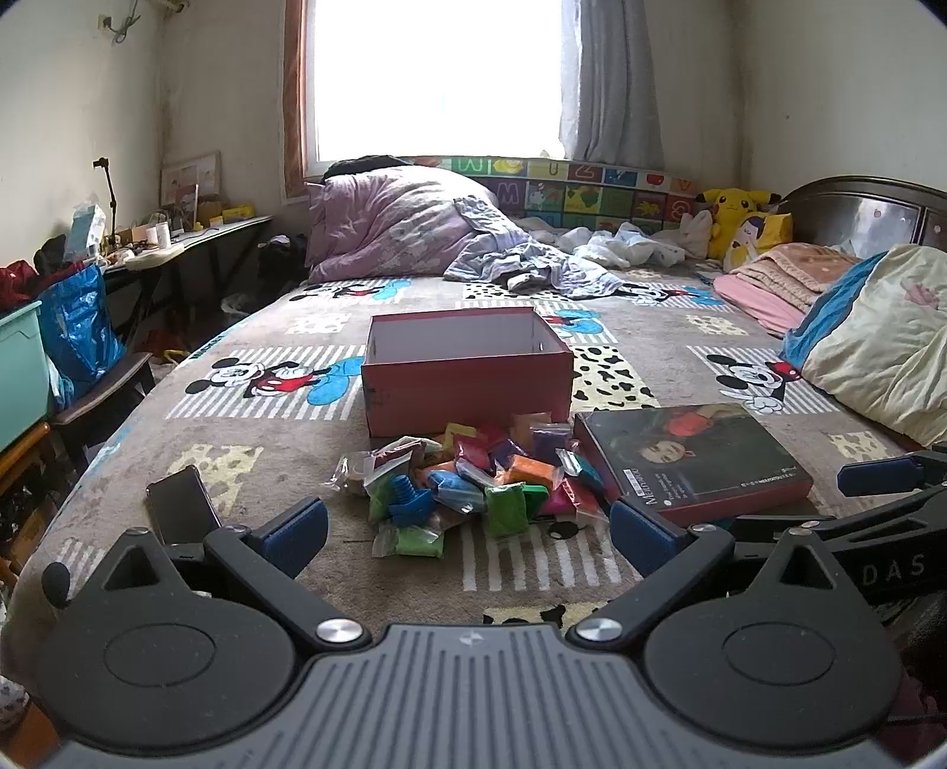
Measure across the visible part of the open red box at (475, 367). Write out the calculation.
Real size ≈ 27.2 cm
Endpoints: (361, 378), (573, 359)
Size in pixels = √((573 - 361)² + (378 - 359)²) = 213 px
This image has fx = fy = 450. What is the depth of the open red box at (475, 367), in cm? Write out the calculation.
Depth = focal length · real size / size in pixels = 450 · 27.2 / 213 = 57.5 cm
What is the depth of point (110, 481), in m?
0.460
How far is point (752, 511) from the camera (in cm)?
43.0
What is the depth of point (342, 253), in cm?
142.3
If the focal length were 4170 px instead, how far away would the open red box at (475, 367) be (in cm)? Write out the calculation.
Depth = focal length · real size / size in pixels = 4170 · 27.2 / 213 = 532.5 cm
